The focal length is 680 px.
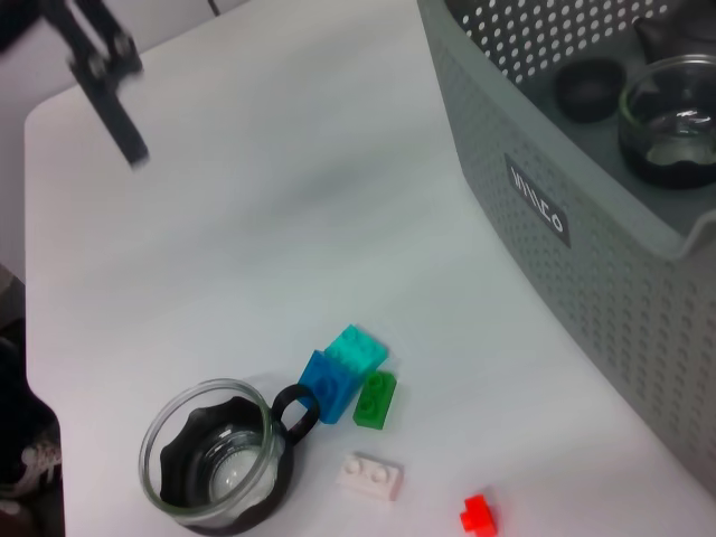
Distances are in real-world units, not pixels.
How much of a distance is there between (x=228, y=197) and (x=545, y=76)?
0.854 feet

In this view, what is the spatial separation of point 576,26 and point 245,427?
349 mm

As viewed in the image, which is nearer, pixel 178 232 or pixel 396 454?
pixel 396 454

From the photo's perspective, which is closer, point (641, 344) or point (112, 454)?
point (641, 344)

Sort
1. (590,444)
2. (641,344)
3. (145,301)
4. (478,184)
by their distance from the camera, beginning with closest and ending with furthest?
(641,344) < (590,444) < (478,184) < (145,301)

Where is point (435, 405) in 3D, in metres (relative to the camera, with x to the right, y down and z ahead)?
(0.040, 0.075, 0.379)

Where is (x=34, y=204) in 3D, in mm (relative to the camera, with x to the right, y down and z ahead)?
(-305, -63, 632)

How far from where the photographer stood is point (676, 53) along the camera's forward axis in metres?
0.44

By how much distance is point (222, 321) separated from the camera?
0.47 m

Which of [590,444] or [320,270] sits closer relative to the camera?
[590,444]

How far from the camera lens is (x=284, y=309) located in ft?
1.50

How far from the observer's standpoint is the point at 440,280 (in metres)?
0.43

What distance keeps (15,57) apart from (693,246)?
0.72 metres

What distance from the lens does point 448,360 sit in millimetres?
394

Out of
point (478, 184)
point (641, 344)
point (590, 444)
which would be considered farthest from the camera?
point (478, 184)

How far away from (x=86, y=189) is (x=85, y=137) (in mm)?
86

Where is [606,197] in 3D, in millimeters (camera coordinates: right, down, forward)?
(84, -26, 236)

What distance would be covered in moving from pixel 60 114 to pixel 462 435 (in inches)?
22.67

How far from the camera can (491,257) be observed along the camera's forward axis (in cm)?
43.0

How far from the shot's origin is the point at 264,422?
34.8 cm

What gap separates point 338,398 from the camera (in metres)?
0.39

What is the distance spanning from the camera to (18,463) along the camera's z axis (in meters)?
1.34

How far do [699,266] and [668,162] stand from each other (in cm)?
22.0
